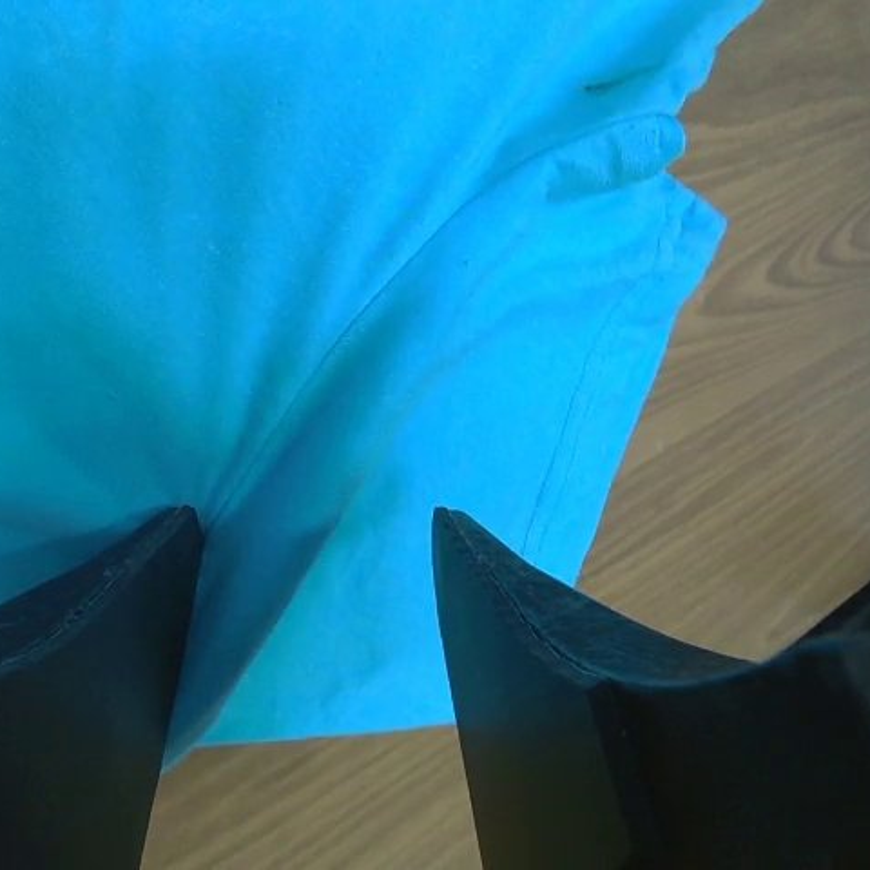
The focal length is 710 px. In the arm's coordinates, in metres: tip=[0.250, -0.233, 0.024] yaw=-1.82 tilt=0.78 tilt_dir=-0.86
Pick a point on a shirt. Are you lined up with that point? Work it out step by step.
Shirt: at (209, 236)
Spot straight below the gripper: (288, 505)
Gap right in the image: about -0.016 m
Gap up in the image: about 0.058 m
Image right, in the arm's axes = (cos(yaw), sin(yaw)) = (cos(-1.82), sin(-1.82)) = (-0.247, -0.969)
Image up, in the arm's axes = (-sin(yaw), cos(yaw)) = (0.969, -0.247)
Move = gap right * image right + gap up * image up = -0.016 * (-0.247, -0.969) + 0.058 * (0.969, -0.247) = (0.060, 0.001) m
New position = tip + move = (0.250, -0.233) + (0.060, 0.001) = (0.310, -0.232) m
Distance to move = sqrt(0.060^2 + 0.001^2) = 0.060 m
Lined up (within 0.02 m)? 0.060 >= 0.02, so no
